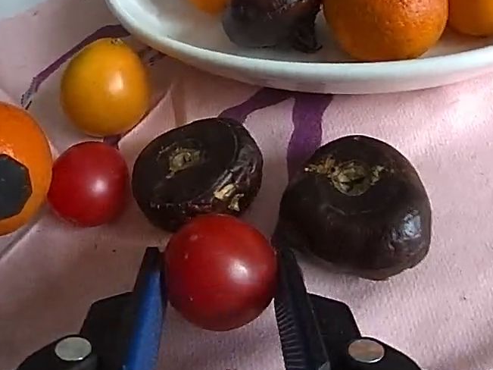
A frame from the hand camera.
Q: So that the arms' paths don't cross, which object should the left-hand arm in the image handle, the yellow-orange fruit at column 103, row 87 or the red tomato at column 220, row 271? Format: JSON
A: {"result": "the yellow-orange fruit"}
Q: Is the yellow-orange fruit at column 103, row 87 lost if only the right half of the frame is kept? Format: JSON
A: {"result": "yes"}
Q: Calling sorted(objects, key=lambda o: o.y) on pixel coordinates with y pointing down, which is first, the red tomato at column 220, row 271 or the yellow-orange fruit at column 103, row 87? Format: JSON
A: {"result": "the yellow-orange fruit"}
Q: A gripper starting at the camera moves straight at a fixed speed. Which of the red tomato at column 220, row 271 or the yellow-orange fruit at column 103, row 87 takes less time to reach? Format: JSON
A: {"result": "the red tomato"}
